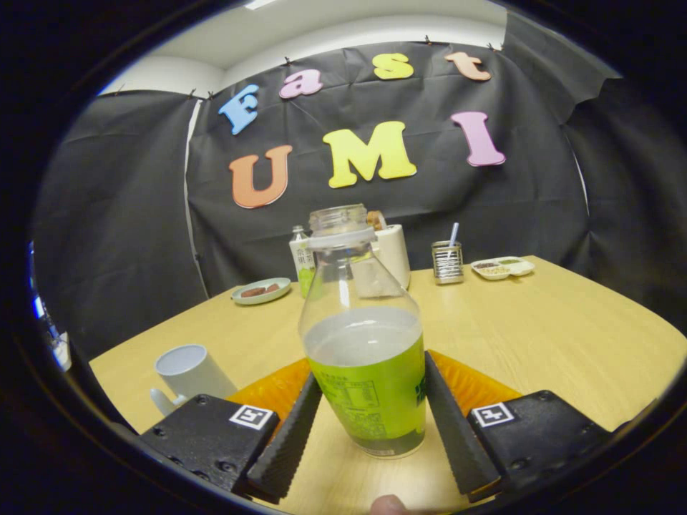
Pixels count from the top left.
Prompt: Measure how far the bottle at (363, 336) and the tin at (446, 262) are from each other. (in cm) Format: JSON
Response: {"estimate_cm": 50.3}

Prompt: Work out how far the tin at (446, 262) is from the camera's viewpoint. (in cm) Format: JSON
Response: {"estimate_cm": 53.7}

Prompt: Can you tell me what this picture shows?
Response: A gripper holds a clear bottle with a green label over a wooden table with a cup, dishes and other items, in front of a black curtain with colourful letters spelling "Fast UMI".

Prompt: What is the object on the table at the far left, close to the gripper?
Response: A pale cup with a handle

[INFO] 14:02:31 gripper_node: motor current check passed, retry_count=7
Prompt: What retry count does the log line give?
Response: 7 retries

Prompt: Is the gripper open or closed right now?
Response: It is partly open, with its fingers on either side of a bottle.

Prompt: From the spot at pixel (261, 333), how far is the snack tray at (502, 267) (cm)? Format: JSON
Response: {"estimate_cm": 60.9}

